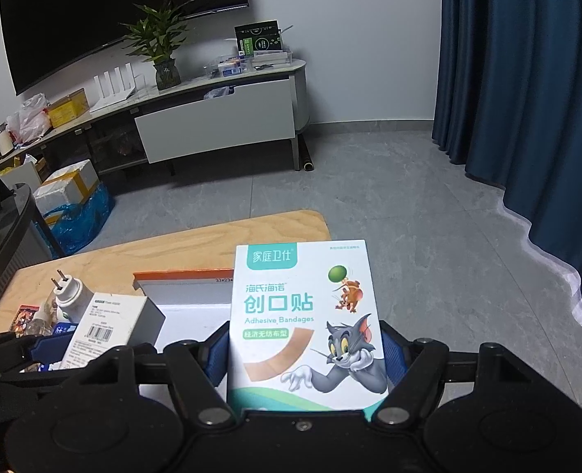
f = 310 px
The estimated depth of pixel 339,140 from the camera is 153 cm.
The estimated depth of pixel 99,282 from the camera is 36 cm.
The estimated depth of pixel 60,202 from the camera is 97 cm.
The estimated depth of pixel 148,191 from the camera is 135 cm.
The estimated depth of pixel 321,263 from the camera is 14 cm.
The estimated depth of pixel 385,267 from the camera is 85 cm.
